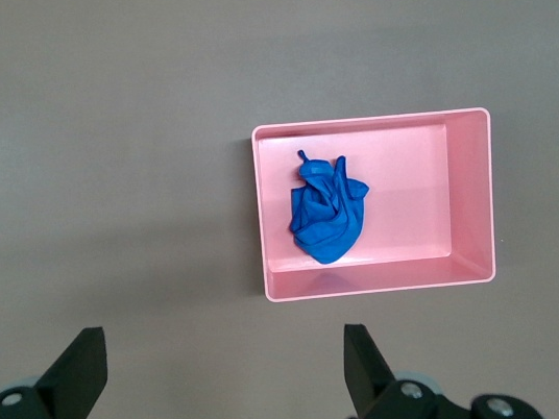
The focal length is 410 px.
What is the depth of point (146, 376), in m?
0.660
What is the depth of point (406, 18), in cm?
61.9
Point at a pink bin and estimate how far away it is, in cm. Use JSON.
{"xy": [421, 163], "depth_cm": 63.8}
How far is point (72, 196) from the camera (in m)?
0.634
